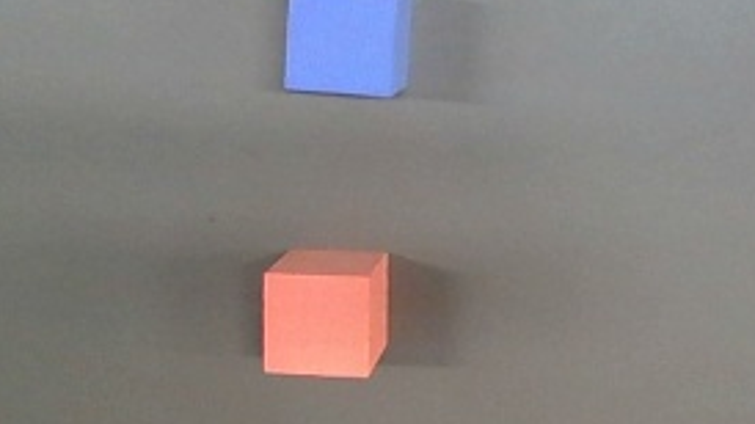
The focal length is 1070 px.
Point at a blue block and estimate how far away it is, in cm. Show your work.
Position in the image: (345, 28)
Edge pixels: (286, 36), (410, 43)
Span in pixels = sqrt((410 - 286)^2 + (43 - 36)^2) = 124 px
True span: about 6.9 cm
Depth = focal length * true span / span in pixels = 1070 * 6.9 / 124 = 59.5 cm
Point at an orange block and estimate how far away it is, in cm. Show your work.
Position in the image: (321, 293)
Edge pixels: (265, 313), (387, 313)
Span in pixels = 387 - 265 = 122 px
True span: about 7.0 cm
Depth = focal length * true span / span in pixels = 1070 * 7.0 / 122 = 61.4 cm
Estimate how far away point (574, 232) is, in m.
0.66
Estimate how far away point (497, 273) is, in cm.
67.0
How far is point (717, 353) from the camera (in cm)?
66.7
